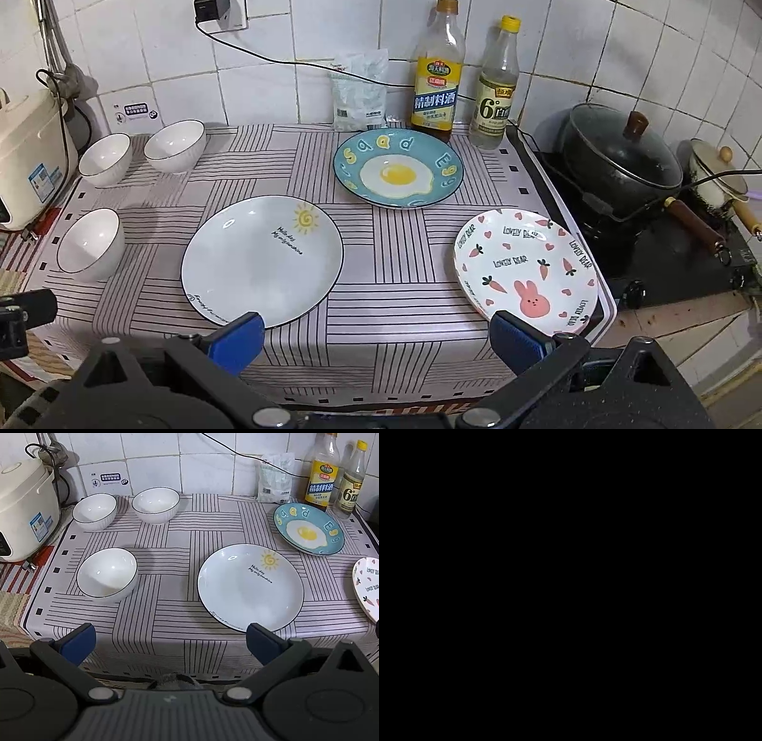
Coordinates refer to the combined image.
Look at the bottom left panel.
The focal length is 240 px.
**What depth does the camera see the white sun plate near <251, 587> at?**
Roughly 0.450 m.

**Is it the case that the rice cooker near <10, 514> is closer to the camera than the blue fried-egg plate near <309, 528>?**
yes

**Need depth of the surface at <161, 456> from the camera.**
That's 0.565 m.

